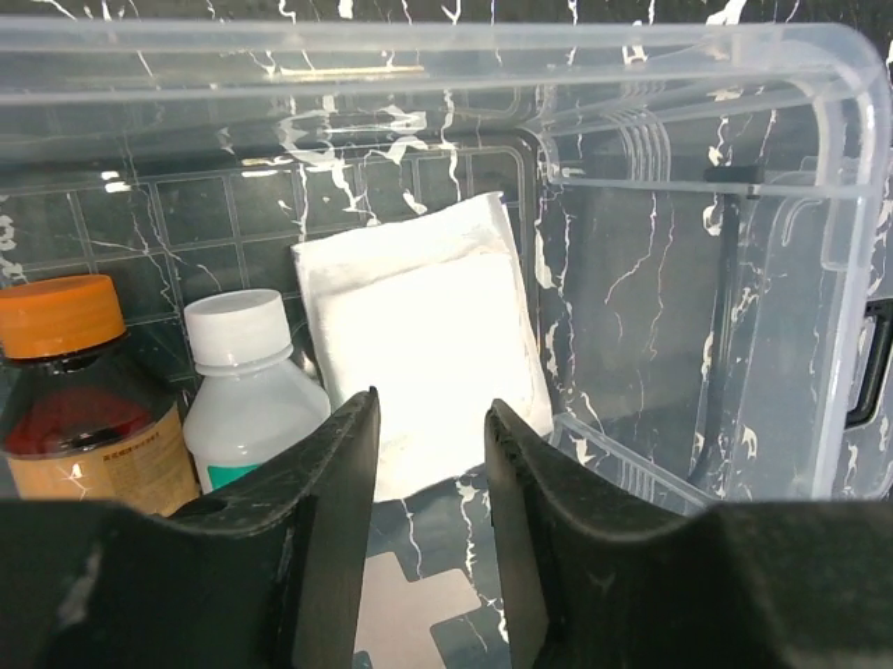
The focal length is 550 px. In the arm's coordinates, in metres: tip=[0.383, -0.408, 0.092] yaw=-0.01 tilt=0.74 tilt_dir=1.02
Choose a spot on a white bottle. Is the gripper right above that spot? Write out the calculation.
White bottle: at (258, 404)
Where the gripper would land: (367, 355)
Error right in the image ≈ -0.041 m
Error up in the image ≈ -0.003 m
Image right, in the arm's axes = (cos(yaw), sin(yaw)) = (cos(-0.01), sin(-0.01)) = (1.000, -0.010)
Image up, in the arm's axes = (-sin(yaw), cos(yaw)) = (0.010, 1.000)
Move = error right * image right + error up * image up = -0.041 * (1.000, -0.010) + (-0.003) * (0.010, 1.000) = (-0.041, -0.003) m
Target = tip + move = (0.383, -0.408) + (-0.041, -0.003) = (0.342, -0.411) m
Length of the move = sqrt((-0.041)^2 + (-0.003)^2) = 0.041 m
Lined up (within 0.02 m)? 0.041 >= 0.02, so no
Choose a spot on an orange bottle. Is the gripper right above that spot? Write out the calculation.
Orange bottle: at (88, 424)
Where the gripper would land: (367, 355)
Error right in the image ≈ -0.084 m
Error up in the image ≈ -0.001 m
Image right, in the arm's axes = (cos(yaw), sin(yaw)) = (cos(-0.01), sin(-0.01)) = (1.000, -0.010)
Image up, in the arm's axes = (-sin(yaw), cos(yaw)) = (0.010, 1.000)
Move = error right * image right + error up * image up = -0.084 * (1.000, -0.010) + (-0.001) * (0.010, 1.000) = (-0.084, 0.000) m
Target = tip + move = (0.383, -0.408) + (-0.084, 0.000) = (0.299, -0.408) m
Length of the move = sqrt((-0.084)^2 + 0.000^2) = 0.084 m
Lined up (within 0.02 m)? 0.084 >= 0.02, so no
